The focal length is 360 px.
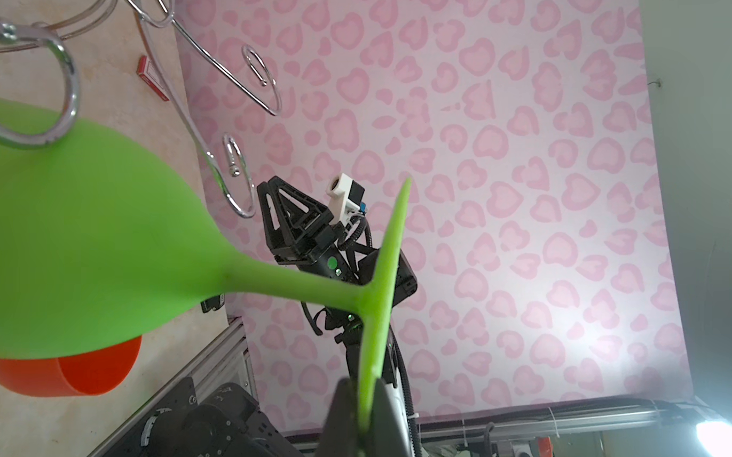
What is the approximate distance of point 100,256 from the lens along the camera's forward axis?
0.099m

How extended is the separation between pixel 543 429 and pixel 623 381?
7.61 inches

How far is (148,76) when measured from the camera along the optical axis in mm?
600

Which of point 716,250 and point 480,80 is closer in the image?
point 480,80

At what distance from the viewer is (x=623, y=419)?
2.517ft

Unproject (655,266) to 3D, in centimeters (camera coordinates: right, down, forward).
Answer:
(59.3, 6.9, 75.7)

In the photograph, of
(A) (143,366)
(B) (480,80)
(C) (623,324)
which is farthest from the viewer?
(C) (623,324)

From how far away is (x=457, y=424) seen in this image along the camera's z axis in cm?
81.9

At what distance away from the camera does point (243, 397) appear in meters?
0.548

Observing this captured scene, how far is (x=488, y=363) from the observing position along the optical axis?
816mm

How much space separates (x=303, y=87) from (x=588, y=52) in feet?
1.941

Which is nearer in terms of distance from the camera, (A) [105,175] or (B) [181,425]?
(A) [105,175]

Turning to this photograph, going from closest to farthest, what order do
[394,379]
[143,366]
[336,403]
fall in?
[336,403], [394,379], [143,366]

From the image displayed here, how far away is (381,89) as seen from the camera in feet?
2.464

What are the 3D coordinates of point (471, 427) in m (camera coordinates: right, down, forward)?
(0.223, 0.392, 0.807)

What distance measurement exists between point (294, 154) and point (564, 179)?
0.579 meters

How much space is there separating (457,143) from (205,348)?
0.635 meters

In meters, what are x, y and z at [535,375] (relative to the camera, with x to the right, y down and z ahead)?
(0.364, 0.291, 0.808)

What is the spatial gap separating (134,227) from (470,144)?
0.732m

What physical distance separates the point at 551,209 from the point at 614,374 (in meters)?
0.346

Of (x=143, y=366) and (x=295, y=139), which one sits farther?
(x=295, y=139)

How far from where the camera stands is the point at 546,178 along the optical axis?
753 millimetres

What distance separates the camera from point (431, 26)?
719 millimetres
